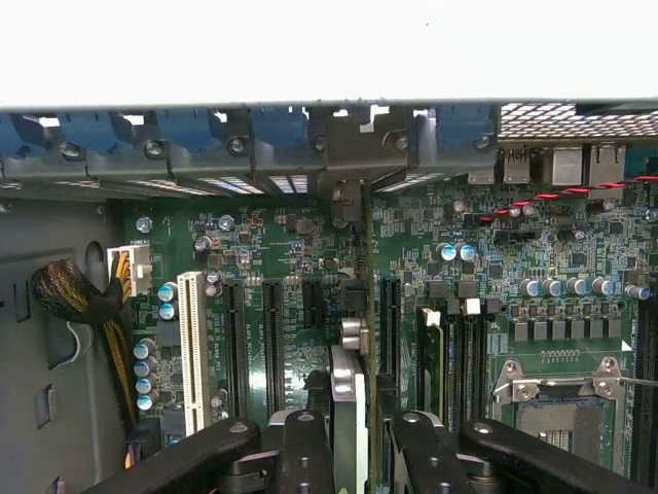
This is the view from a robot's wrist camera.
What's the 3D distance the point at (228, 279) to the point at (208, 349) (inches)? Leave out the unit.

1.5

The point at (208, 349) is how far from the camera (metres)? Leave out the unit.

0.213

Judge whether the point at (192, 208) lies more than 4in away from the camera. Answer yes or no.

yes

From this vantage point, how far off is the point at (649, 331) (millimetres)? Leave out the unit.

222

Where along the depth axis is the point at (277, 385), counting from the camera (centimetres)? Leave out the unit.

21.5

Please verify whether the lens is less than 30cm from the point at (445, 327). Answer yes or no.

yes

